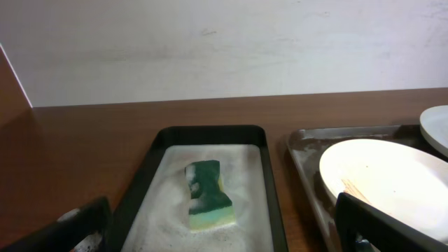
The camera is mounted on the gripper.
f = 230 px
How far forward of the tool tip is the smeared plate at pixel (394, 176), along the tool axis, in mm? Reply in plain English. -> It's 198 mm.
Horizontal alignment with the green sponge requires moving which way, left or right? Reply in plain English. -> Left, judging by the image.
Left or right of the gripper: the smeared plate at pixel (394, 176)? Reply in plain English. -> I'm going with right.
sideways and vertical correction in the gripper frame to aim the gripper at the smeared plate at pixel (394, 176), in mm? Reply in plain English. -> Move 253 mm right and 140 mm down.
